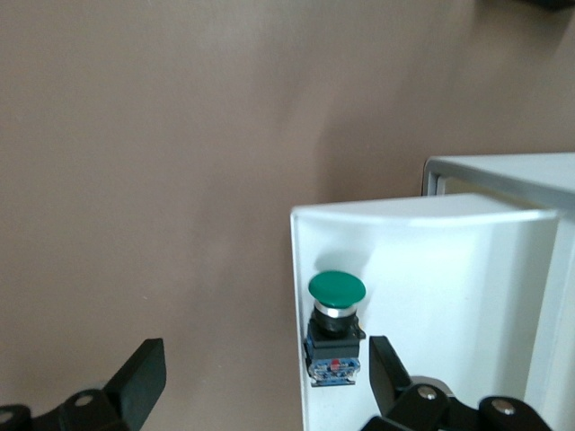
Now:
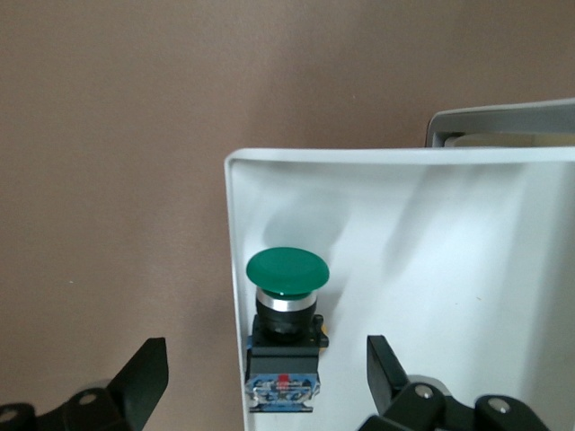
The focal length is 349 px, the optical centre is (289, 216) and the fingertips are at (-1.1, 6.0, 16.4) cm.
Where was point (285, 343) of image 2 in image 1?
[336, 338]
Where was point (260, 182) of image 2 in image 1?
[315, 227]
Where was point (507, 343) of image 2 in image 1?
[486, 328]
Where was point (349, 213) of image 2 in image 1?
[376, 245]
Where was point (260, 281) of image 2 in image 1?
[318, 296]
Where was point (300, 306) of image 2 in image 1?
[346, 313]
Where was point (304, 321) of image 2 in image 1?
[348, 323]
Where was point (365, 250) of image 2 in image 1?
[386, 270]
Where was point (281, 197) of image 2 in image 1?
[329, 236]
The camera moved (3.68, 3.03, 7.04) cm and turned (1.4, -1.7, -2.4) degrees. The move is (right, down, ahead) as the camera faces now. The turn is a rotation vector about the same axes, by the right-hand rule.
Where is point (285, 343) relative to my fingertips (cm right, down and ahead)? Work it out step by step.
Match in image 1: (336, 338)
Lens distortion: small
Without the rotation = (336, 338) rotated by (-1.4, 1.7, 2.4) degrees = (342, 350)
Disparity in x = 342 − 285 = 57 px
Pixels from centre = 342 − 289 = 53 px
Depth = (focal length × move right − pixels from centre × move ahead) / disparity = (349 × 3.68 − 53 × 7.04) / 57 = (1284.32 − 373.12) / 57 = 911.2 / 57 = 16.0 cm
Right of the camera = (x − centre x) × depth / focal length = (285 − 289) × 16.0 / 349 = -0.2 cm
Down from the camera = (y − centre y) × depth / focal length = (343 − 216) × 16.0 / 349 = 5.8 cm
Offset = (right, down, depth) − fingertips = (-0.2, 5.8, 16.0) − (-1.1, 6.0, 16.4) = (0.9, -0.2, -0.4) cm
Between the fingers? yes
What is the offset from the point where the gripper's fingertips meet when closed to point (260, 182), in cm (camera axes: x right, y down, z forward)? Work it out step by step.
Match in image 1: (315, 227)
Lens distortion: small
Without the rotation = (315, 227) rotated by (-1.4, 1.7, 2.4) degrees = (325, 237)
Disparity in x = 325 − 260 = 65 px
Pixels from centre = 325 − 289 = 36 px
Depth = (focal length × move right − pixels from centre × move ahead) / disparity = (349 × 3.68 − 36 × 7.04) / 65 = (1284.32 − 253.44) / 65 = 1030.88 / 65 = 15.9 cm
Right of the camera = (x − centre x) × depth / focal length = (260 − 289) × 15.9 / 349 = -1.3 cm
Down from the camera = (y − centre y) × depth / focal length = (182 − 216) × 15.9 / 349 = -1.5 cm
Offset = (right, down, depth) − fingertips = (-1.3, -1.5, 15.9) − (-1.1, 6.0, 16.4) = (-0.2, -7.5, -0.5) cm
Between the fingers? no
